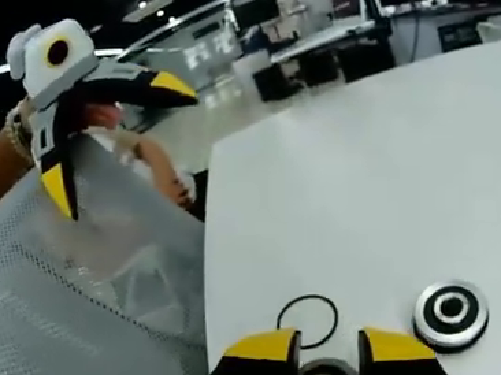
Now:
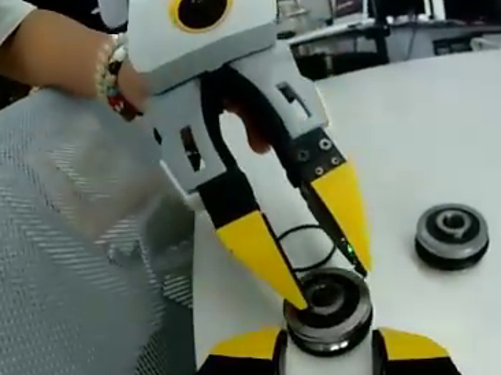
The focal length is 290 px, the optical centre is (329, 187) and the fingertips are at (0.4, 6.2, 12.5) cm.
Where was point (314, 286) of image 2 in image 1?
out of view
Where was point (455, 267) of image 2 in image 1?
[454, 350]
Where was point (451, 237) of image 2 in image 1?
[449, 326]
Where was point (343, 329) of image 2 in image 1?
out of view
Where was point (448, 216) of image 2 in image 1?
[446, 300]
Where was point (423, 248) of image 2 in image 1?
[422, 336]
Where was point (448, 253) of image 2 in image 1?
[447, 342]
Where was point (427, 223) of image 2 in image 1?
[425, 310]
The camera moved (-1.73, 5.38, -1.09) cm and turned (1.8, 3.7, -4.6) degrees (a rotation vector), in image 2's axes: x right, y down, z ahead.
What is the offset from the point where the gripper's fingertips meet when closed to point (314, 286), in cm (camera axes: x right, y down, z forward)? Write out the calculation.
Same point in image 1: out of view, so can't triangulate
Depth by eye ≈ 13.1 cm
Right of the camera ≈ -0.7 cm
Down from the camera ≈ 4.7 cm
From the fingertips = (right, down, depth) - fingertips = (-0.7, 4.7, 13.1) - (0.4, 6.2, 12.5) = (-1.1, -1.5, 0.6) cm
Would the fingertips close on that exact spot? maybe
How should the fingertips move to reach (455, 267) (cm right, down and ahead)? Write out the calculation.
Same point in image 1: (454, 350)
Lens distortion: too large to triangulate
Depth by eye ≈ 13.9 cm
Right of the camera ≈ 6.6 cm
Down from the camera ≈ 4.3 cm
From the fingertips = (right, down, depth) - fingertips = (6.6, 4.3, 13.9) - (0.4, 6.2, 12.5) = (6.2, -1.9, 1.4) cm
Would the fingertips close on that exact spot? no
